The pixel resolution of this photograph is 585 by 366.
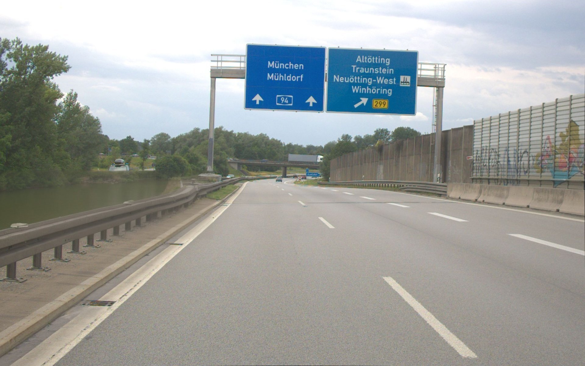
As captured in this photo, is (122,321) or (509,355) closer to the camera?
(509,355)

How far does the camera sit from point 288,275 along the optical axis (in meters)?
14.9

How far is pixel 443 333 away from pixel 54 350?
358cm

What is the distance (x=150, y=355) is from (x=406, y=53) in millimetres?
61317

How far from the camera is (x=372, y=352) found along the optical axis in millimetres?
8799

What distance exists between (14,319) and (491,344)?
434 centimetres

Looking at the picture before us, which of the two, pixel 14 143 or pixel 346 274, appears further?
pixel 14 143

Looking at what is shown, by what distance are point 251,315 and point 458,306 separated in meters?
2.47

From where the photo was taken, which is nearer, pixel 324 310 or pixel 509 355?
pixel 509 355

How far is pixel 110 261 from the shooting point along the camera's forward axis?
15.4 meters

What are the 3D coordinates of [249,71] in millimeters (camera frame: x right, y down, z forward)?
(-2685, -7084, 68941)

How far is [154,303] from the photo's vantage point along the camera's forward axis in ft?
38.6

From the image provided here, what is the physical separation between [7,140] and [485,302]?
68.4 m

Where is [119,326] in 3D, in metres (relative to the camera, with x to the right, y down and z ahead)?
(-1.64, 1.41, 10.05)

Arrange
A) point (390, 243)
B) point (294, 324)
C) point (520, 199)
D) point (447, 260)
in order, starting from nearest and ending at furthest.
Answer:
point (294, 324)
point (447, 260)
point (390, 243)
point (520, 199)

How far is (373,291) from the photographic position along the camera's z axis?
43.0ft

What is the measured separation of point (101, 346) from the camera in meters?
9.04

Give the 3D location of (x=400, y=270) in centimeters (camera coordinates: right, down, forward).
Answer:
(167, 138, 1586)

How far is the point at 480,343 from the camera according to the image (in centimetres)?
925

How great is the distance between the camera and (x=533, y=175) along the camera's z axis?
153 ft

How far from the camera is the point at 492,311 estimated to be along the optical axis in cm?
1136

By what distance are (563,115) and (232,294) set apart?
31.6 meters

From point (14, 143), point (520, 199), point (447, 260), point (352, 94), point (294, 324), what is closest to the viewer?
point (294, 324)
